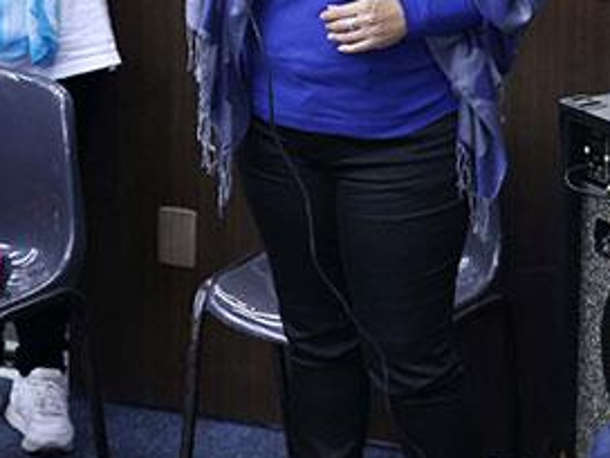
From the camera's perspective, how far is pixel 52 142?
4620 mm

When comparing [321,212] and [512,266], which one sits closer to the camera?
[321,212]

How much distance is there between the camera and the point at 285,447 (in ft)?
16.9

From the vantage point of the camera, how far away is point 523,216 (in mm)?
4850

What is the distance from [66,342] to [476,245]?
99 centimetres

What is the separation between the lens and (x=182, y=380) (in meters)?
5.32

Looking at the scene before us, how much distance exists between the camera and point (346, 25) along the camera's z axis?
388 centimetres

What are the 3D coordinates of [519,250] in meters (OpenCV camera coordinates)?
(0.40, 0.04, 4.86)

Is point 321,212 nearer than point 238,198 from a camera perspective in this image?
Yes

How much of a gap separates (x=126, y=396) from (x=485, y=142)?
158 centimetres

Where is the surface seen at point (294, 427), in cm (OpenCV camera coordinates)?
(-2, 33, 440)

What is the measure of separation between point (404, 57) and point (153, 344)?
1504 millimetres

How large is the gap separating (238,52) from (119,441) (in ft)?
4.47

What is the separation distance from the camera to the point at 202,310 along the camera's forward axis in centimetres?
464

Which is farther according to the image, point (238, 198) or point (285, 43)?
point (238, 198)

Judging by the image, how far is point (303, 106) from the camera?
403cm

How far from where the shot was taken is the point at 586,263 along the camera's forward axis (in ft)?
14.6

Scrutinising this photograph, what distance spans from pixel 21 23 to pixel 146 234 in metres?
0.62

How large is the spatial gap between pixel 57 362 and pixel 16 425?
147mm

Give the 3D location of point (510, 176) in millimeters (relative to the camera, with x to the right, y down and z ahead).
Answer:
(380, -97, 4848)

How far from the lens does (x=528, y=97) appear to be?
481cm
